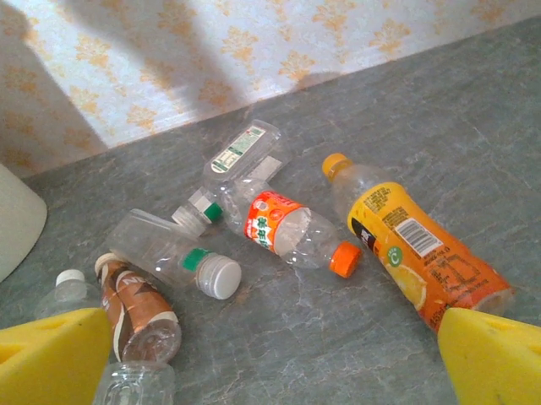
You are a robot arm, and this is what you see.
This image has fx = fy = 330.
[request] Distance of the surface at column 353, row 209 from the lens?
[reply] 297 millimetres.
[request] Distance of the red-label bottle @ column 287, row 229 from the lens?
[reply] 311 millimetres.
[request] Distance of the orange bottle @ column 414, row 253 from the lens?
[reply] 246 millimetres.
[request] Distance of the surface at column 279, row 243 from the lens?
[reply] 314 millimetres.
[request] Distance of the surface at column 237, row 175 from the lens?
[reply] 373 millimetres.
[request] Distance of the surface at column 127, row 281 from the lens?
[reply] 331 millimetres.
